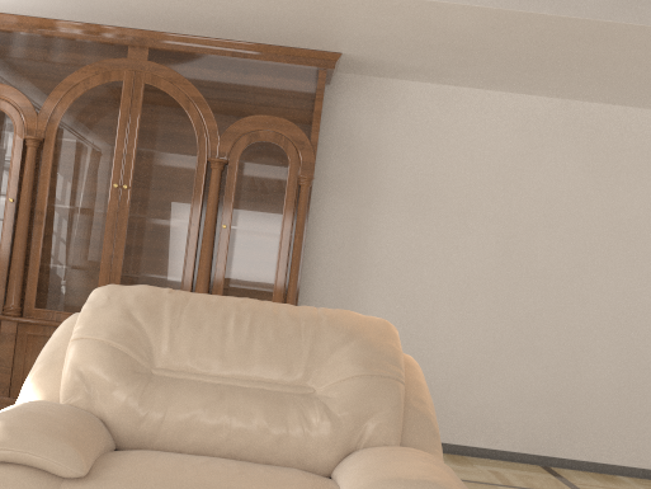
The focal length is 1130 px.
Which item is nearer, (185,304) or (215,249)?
(185,304)

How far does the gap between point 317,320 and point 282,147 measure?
3359 millimetres

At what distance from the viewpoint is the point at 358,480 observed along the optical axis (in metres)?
2.69

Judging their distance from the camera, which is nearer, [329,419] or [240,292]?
[329,419]

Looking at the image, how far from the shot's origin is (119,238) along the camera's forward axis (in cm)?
652

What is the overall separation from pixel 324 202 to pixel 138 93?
138cm

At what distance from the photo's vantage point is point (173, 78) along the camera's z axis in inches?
258

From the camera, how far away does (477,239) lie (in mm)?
7187

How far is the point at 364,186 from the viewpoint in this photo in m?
7.16

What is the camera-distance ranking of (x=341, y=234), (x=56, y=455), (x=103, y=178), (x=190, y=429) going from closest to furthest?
(x=56, y=455)
(x=190, y=429)
(x=103, y=178)
(x=341, y=234)

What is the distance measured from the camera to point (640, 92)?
6752mm

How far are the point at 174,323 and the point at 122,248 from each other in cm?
337

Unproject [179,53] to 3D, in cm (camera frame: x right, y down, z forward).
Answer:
(-86, -111, 657)

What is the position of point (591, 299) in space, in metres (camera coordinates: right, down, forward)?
(1.67, 0.35, 7.21)

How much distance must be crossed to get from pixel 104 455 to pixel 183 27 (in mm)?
3909

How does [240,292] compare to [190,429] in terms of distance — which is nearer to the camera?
[190,429]

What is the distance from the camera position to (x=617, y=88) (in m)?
6.71

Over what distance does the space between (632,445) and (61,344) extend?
4.84 m

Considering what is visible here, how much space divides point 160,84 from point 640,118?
3015mm

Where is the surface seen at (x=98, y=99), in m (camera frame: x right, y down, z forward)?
(-1.33, -0.85, 6.54)

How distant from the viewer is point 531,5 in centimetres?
521

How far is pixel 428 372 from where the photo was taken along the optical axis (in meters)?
7.15

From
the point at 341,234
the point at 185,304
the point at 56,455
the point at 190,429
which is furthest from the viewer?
the point at 341,234
